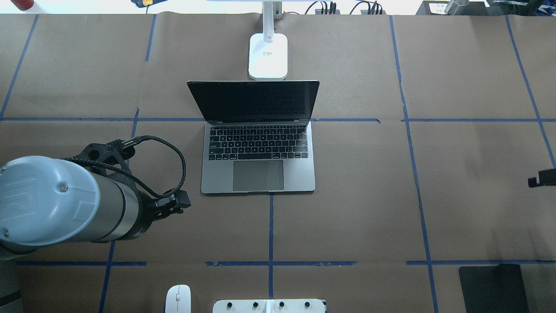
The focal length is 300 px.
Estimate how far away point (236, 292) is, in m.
0.73
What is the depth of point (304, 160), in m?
0.84
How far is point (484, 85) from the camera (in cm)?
94.1
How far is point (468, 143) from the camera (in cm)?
87.5
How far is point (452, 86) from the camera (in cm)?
94.1
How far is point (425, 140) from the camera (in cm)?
87.8
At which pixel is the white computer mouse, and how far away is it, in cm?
(178, 297), 70.7 cm
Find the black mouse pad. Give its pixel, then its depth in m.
(502, 288), 0.738 m
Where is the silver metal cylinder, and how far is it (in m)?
(453, 6), 1.075 m
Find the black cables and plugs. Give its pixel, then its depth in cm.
(374, 8), 113.4 cm
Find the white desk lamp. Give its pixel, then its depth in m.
(268, 50), 0.960 m
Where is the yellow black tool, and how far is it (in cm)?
(141, 4), 119.1 cm
